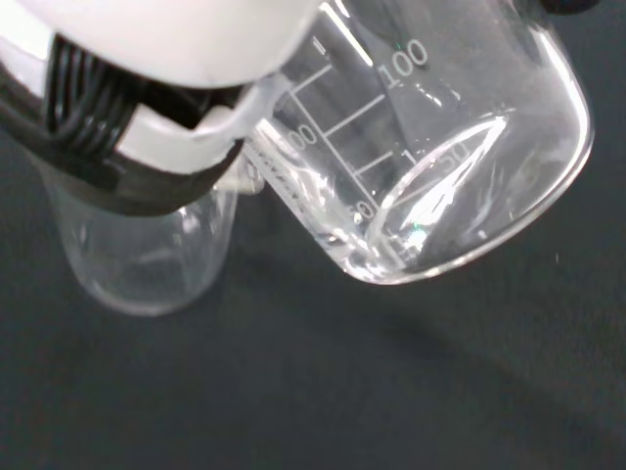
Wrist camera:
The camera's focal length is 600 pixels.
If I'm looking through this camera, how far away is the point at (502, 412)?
Roughly 0.256m.
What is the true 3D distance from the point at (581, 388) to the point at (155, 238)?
They're about 0.199m apart.
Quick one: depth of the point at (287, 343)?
The camera is 0.249m from the point at (287, 343).
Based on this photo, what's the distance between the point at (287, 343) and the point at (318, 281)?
approx 0.032m
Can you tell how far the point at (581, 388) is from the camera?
It's about 0.270m away.
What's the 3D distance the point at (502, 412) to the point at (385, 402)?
It's about 0.052m.
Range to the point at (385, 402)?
Roughly 0.247m from the viewpoint.
